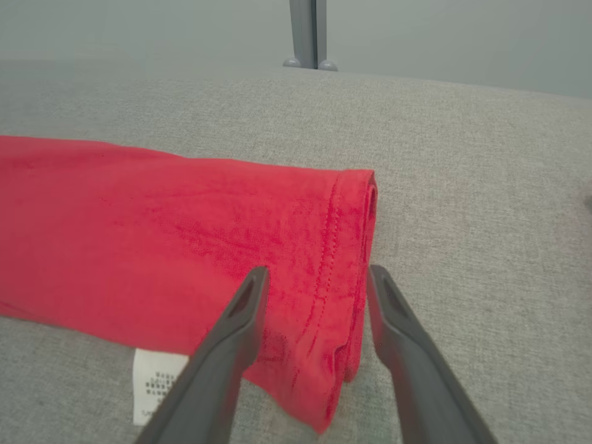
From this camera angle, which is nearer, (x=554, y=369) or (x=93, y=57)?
(x=554, y=369)

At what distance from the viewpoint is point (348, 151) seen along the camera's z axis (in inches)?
8.08

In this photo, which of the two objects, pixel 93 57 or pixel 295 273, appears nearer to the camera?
pixel 295 273

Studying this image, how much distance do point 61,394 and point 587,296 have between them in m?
0.23

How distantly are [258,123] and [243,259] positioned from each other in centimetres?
13.0

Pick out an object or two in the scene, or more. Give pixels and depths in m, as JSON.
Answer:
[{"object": "stitched hem", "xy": [342, 246], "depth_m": 0.130}]

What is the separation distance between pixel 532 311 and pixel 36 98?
41.3 centimetres

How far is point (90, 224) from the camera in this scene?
0.524ft

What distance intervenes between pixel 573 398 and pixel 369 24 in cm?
59.0

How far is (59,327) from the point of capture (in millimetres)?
137

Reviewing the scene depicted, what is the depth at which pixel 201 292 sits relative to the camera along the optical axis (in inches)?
5.10

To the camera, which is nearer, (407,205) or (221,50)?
(407,205)

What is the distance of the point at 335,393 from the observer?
9.9 cm

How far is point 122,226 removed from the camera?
0.16 meters

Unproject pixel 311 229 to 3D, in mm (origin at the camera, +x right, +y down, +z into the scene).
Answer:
(7, 3, 138)

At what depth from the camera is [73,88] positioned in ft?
0.99

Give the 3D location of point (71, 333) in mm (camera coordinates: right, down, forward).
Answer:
(-100, 50, 135)

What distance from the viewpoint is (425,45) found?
52.6cm
